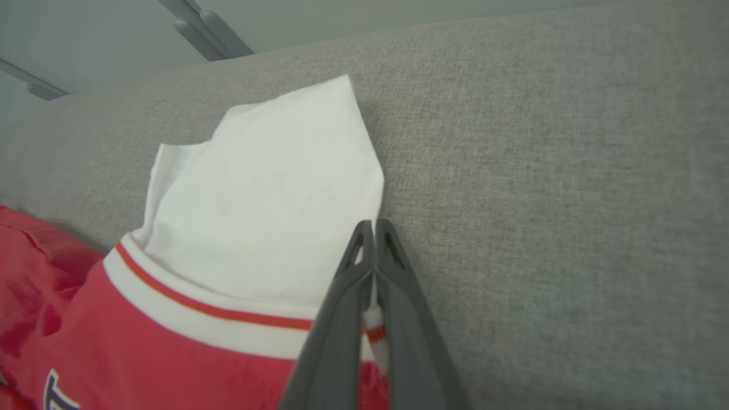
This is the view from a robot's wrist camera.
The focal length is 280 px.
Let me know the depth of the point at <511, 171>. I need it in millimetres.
90 millimetres.

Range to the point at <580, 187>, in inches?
3.2 inches.

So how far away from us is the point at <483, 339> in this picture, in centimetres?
7.5 centimetres.

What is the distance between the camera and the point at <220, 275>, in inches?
3.9 inches.

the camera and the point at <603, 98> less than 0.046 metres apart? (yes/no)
No.

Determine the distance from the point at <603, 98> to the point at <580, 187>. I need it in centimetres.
3.4 centimetres.

